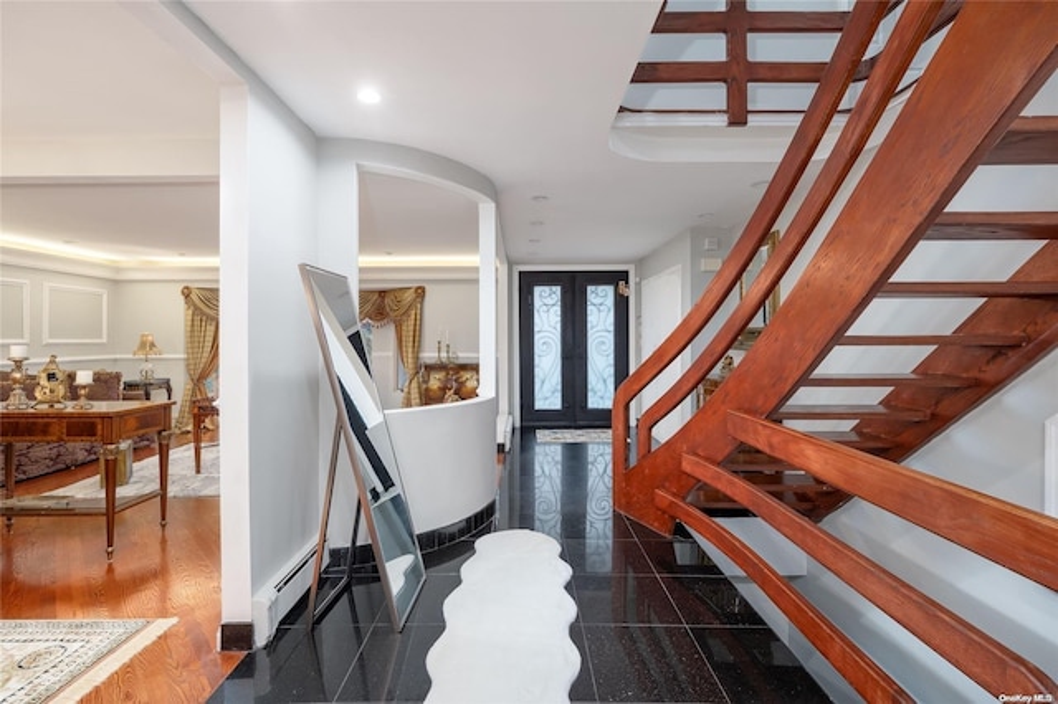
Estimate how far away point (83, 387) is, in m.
3.396
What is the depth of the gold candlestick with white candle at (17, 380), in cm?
297.9
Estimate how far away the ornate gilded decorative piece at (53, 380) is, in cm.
307.9
